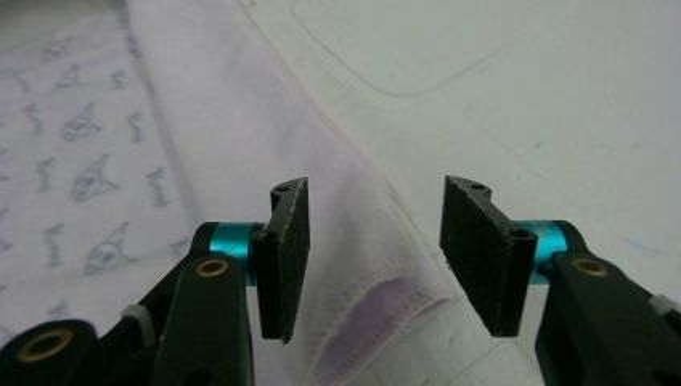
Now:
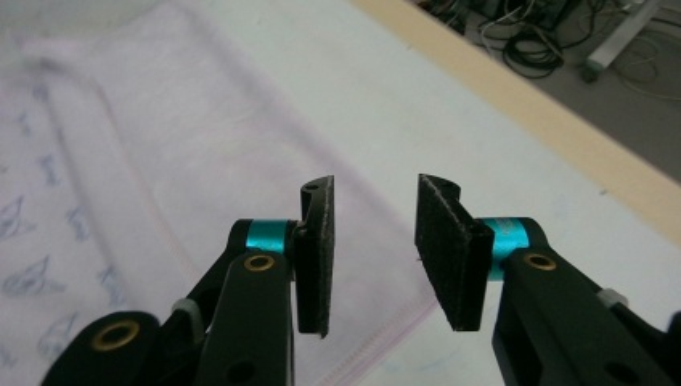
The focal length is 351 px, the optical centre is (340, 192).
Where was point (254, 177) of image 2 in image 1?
[417, 46]
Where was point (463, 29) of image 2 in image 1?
out of view
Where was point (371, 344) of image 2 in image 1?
[614, 217]
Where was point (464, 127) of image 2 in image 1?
out of view
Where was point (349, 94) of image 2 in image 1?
out of view
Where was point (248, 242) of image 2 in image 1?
on the gripper
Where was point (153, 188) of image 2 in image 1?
[303, 63]
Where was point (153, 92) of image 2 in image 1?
out of view
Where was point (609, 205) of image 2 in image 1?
out of view
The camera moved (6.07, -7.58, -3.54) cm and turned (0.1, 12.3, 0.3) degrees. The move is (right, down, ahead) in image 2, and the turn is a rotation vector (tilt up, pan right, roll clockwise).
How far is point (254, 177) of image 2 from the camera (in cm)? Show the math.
Same point in image 1: (417, 46)
Lens distortion: small
With the camera's turn undone = (417, 46) rotated by (-0.1, -12.3, -0.3) degrees = (340, 50)
Disparity in y = 50 − 177 = -127 px
Pixels from centre = 50 − 192 = -142 px
Depth = (focal length × move down − pixels from centre × move ahead) ÷ disparity = (351 × (-7.58) − (-142) × (-3.54)) ÷ (-127) = (-2660.58 − 502.68) ÷ (-127) = -3163.26 ÷ (-127) = 24.9 cm
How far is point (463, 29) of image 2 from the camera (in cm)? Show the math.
Same point in image 1: out of view, so can't triangulate
Depth ≈ 137.0 cm
